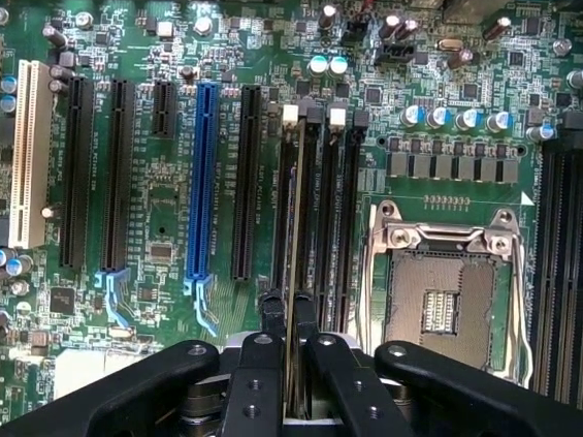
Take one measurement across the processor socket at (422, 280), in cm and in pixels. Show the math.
Physical size ≈ 7.5 cm
Endpoints: (363, 270), (523, 298)
Size in pixels = √((523 − 363)² + (298 − 270)²) = 162 px
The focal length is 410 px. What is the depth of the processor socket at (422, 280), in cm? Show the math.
Distance = focal length × physical size ÷ size in pixels = 410 × 7.5 ÷ 162 = 19.0 cm
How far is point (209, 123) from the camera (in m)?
0.187
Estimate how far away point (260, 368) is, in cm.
9.4
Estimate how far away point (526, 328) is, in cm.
19.2
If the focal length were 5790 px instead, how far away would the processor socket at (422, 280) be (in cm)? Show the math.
Distance = focal length × physical size ÷ size in pixels = 5790 × 7.5 ÷ 162 = 268.1 cm
